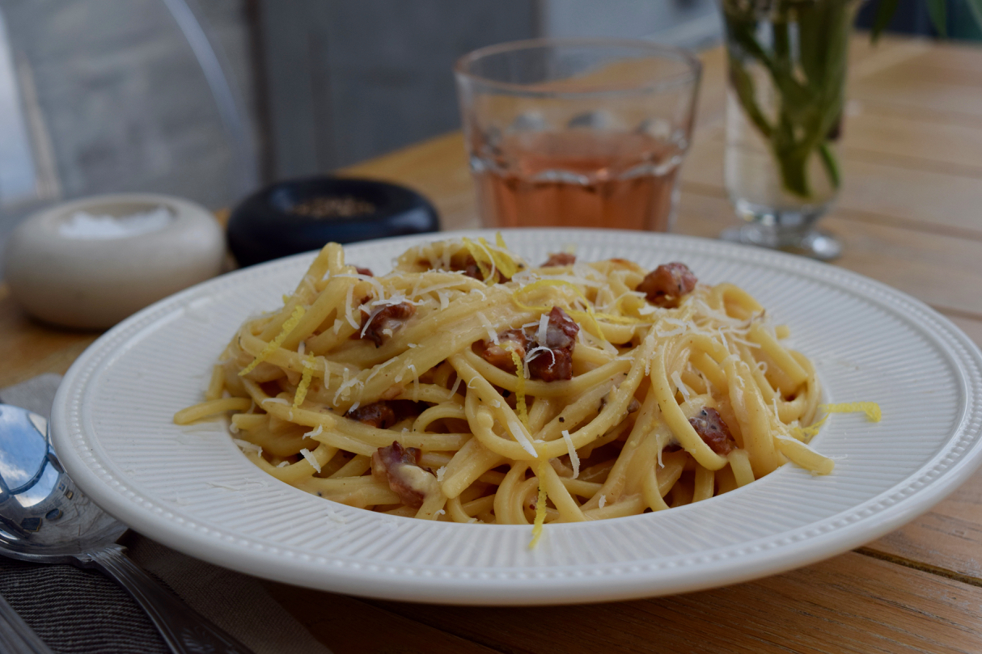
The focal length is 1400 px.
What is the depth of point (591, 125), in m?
0.525
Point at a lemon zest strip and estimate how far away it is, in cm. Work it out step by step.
Location: (539, 507)
Edges: (532, 548), (543, 461)
Span in pixels = √((543 − 532)² + (548 − 461)²) = 88 px
True span ≈ 2.1 cm
Depth = focal length × true span / span in pixels = 1400 × 2.1 / 88 = 33.4 cm
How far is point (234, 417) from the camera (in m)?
0.387
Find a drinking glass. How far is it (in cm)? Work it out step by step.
Location: (577, 132)
Edges: (464, 132), (691, 129)
Span in pixels = √((691 − 464)² + (132 − 129)²) = 227 px
True span ≈ 8.6 cm
Depth = focal length × true span / span in pixels = 1400 × 8.6 / 227 = 53.0 cm
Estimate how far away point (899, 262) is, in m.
0.556
